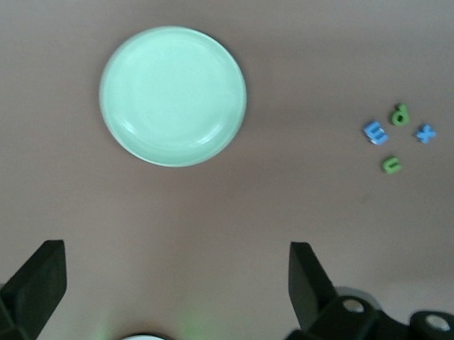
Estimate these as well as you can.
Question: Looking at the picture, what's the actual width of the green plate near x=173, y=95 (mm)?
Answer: About 205 millimetres.

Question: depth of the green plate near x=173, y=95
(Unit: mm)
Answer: About 553 millimetres.

